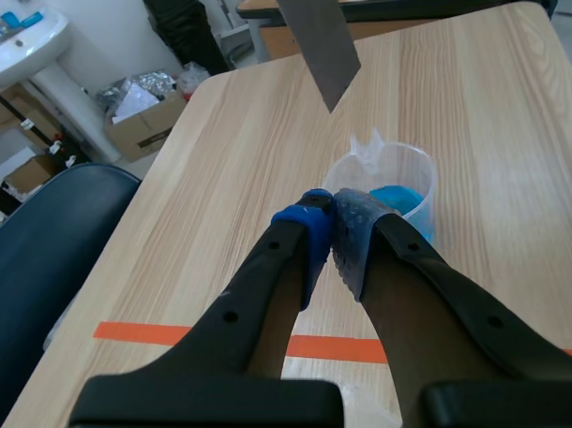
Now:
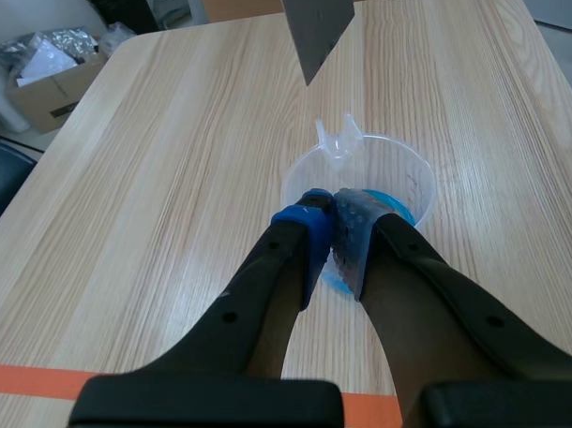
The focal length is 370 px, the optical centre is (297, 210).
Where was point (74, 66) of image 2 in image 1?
[156, 102]
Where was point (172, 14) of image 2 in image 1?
[237, 49]
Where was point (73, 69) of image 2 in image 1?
[156, 106]
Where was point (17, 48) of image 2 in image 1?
[112, 91]
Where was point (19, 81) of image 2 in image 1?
[113, 119]
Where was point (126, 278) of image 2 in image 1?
[211, 262]
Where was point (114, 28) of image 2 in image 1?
[189, 67]
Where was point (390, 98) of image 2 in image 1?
[420, 112]
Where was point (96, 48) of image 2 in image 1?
[174, 86]
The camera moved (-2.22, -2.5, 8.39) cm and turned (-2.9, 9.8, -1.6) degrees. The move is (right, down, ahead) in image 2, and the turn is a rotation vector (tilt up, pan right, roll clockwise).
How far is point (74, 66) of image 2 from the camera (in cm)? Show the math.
Match in image 1: (156, 102)
Lens distortion: small
With the camera's turn undone = (156, 102) rotated by (2.9, -9.8, 1.6) degrees = (78, 66)
Shift in x = 78 - 74 = 4 px, too small to triangulate
Depth by eye ≈ 181.1 cm
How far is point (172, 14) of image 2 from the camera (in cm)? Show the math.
Match in image 1: (237, 49)
Lens distortion: small
With the camera's turn undone = (237, 49) rotated by (2.9, -9.8, 1.6) degrees = (172, 16)
Shift in y = 16 - 14 = 2 px, too small to triangulate
Depth by eye ≈ 233.3 cm
